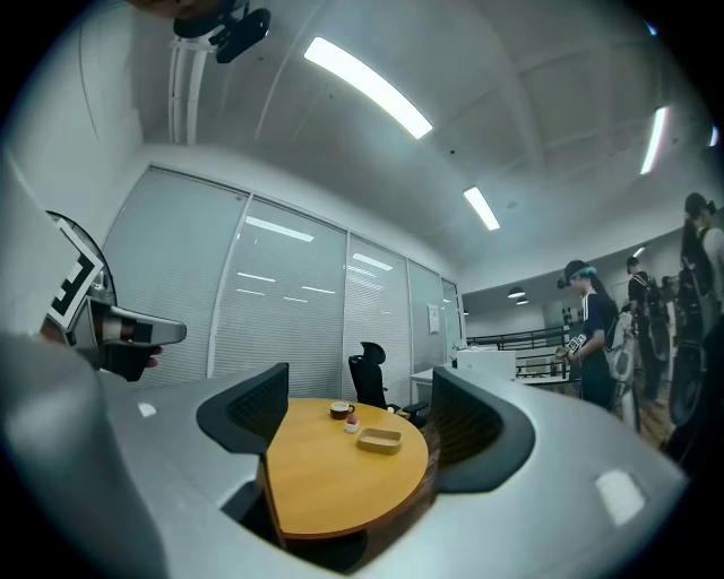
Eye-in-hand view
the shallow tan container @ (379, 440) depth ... 54.2 centimeters
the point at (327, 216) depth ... 174.9 centimeters
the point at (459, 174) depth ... 213.4 centimeters
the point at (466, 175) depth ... 215.4 centimeters
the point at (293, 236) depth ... 147.4 centimeters
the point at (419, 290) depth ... 248.8 centimeters
